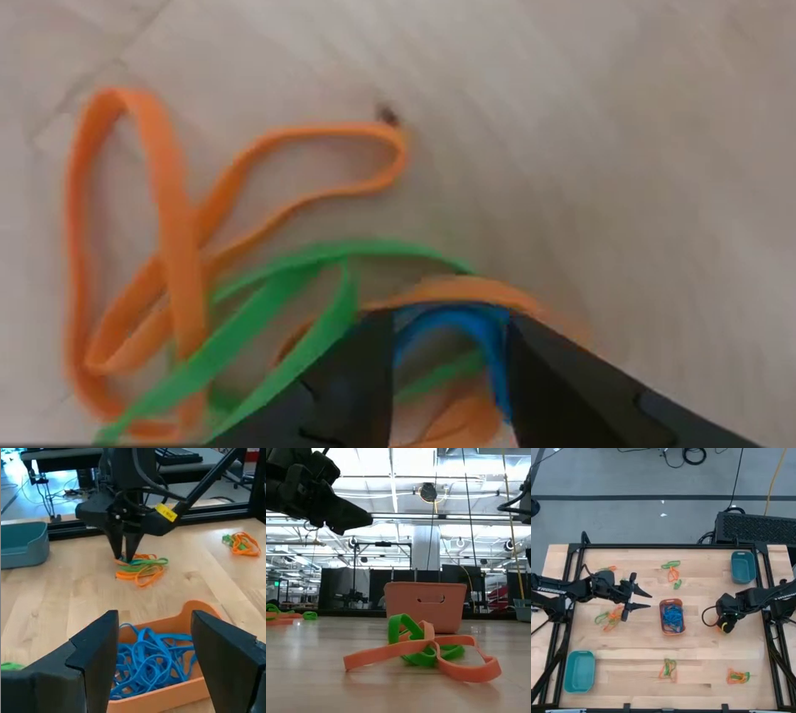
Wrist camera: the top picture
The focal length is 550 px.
**Question:** In this picture, how far from the camera is the surface at (261, 332)?
**Answer:** approx. 11.7 centimetres

**Question:** In this picture, how far from the camera is the surface at (160, 279)?
**Answer:** approx. 11.7 centimetres

**Question:** In this picture, how far from the camera is the surface at (108, 158)?
**Answer:** approx. 11.4 centimetres

**Question:** In this picture, how far from the camera is the surface at (136, 322)?
**Answer:** approx. 11.9 centimetres

**Question:** In this picture, how far from the camera is the surface at (339, 34)?
**Answer:** approx. 10.9 centimetres

